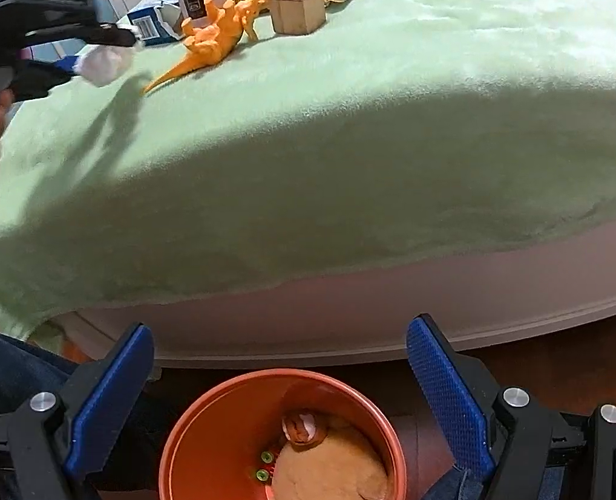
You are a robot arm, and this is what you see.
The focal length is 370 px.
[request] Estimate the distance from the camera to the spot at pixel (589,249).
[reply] 32.2 cm
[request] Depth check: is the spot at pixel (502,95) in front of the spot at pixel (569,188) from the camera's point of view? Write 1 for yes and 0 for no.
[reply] 1
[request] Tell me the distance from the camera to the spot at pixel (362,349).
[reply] 51.4 cm
